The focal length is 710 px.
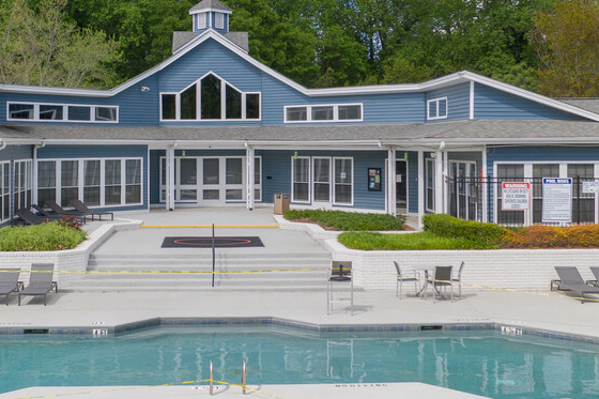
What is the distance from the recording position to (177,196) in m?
30.7

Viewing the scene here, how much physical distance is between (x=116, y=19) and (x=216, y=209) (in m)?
22.8

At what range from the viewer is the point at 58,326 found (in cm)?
1415

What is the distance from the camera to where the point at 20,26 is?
3953 centimetres

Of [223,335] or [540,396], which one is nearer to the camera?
[540,396]

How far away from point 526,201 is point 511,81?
30337 mm

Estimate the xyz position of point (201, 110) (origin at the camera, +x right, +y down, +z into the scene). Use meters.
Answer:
(-4.31, -3.89, 30.86)

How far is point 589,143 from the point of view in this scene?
22.1 m

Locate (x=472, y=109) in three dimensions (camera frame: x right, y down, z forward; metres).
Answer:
(5.82, -3.09, 24.82)

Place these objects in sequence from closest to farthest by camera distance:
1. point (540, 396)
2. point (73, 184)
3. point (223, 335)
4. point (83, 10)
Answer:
point (540, 396)
point (223, 335)
point (73, 184)
point (83, 10)

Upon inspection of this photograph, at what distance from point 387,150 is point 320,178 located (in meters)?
3.64

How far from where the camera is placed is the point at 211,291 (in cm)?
1776

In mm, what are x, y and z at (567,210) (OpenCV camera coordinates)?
(7569, 252, 21401)

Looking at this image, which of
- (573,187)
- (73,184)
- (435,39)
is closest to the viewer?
(573,187)

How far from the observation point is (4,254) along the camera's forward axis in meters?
17.8

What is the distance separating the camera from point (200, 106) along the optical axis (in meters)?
30.8

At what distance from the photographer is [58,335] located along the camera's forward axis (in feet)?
46.2

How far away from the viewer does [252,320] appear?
1526 centimetres

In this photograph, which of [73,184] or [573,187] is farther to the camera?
[73,184]

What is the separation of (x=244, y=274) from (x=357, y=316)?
14.2 feet

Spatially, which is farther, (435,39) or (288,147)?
(435,39)

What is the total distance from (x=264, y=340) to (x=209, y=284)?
4444mm

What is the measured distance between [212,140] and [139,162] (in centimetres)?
310
